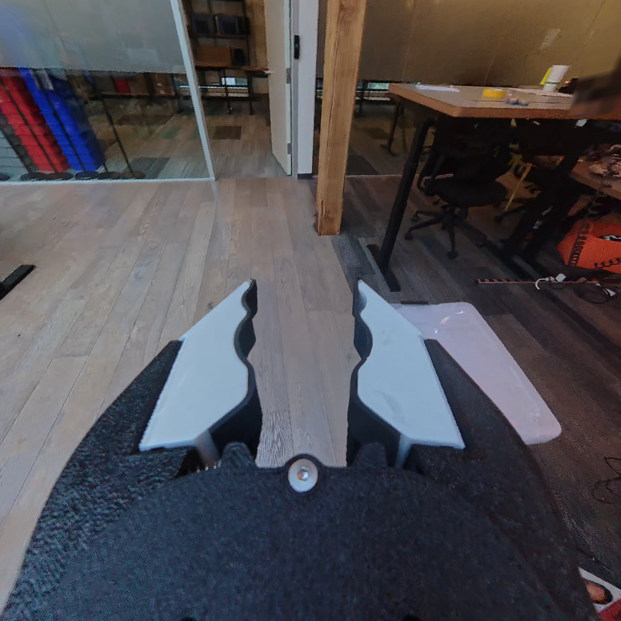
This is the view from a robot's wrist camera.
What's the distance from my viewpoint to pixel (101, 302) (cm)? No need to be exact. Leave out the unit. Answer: 161
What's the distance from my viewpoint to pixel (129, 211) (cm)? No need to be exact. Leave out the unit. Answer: 245
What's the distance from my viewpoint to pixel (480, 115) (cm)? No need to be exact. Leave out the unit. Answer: 101
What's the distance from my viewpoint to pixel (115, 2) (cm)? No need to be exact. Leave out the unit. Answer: 205
